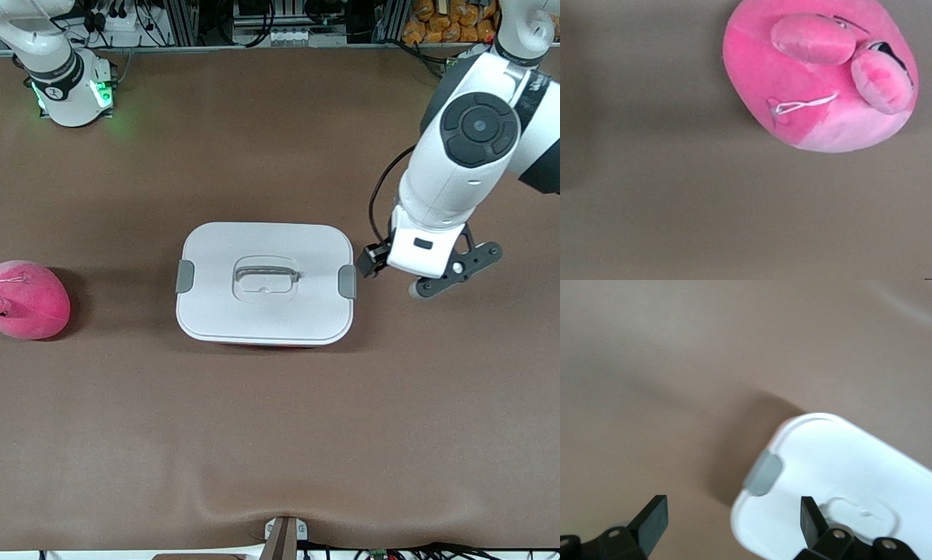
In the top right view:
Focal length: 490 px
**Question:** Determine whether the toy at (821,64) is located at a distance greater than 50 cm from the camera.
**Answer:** Nope

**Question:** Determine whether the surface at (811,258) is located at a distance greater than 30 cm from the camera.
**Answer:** Yep

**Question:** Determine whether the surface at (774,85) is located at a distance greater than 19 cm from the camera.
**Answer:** Yep

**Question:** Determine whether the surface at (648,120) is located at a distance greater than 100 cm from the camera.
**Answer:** Nope

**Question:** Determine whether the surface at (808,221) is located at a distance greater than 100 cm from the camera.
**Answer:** Nope

